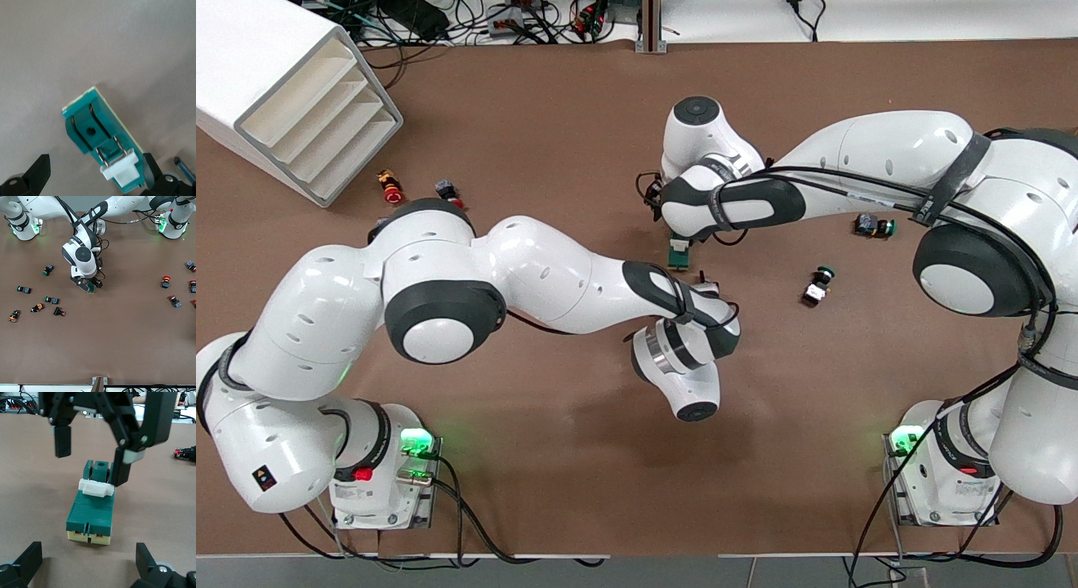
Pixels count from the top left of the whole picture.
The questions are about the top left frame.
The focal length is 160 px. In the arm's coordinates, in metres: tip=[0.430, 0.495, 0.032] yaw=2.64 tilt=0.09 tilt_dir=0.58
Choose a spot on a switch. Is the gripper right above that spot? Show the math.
Switch: pixel (98, 134)
Where the gripper would land: (96, 156)
Error right in the picture: about 0.003 m
Error up in the picture: about 0.029 m
Picture right, in the arm's axes = (cos(yaw), sin(yaw)) = (cos(2.64), sin(2.64)) = (-0.877, 0.481)
Picture up, in the arm's axes = (-sin(yaw), cos(yaw)) = (-0.481, -0.877)
Move = error right * picture right + error up * picture up = 0.003 * (-0.877, 0.481) + 0.029 * (-0.481, -0.877) = (-0.017, -0.024) m
New position = tip + move = (0.430, 0.495) + (-0.017, -0.024) = (0.413, 0.471) m
Length of the move = sqrt((-0.017)^2 + (-0.024)^2) = 0.029 m
Lined up (within 0.02 m)? 0.029 >= 0.02, so no
